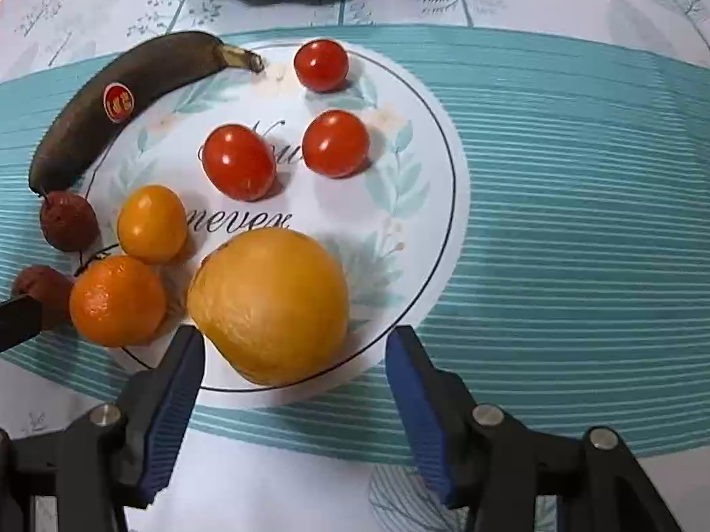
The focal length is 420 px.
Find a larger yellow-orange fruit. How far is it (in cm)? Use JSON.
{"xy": [268, 296], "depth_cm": 11.9}
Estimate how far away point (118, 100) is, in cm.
21.8
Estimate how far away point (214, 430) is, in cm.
14.7
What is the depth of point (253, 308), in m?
0.12
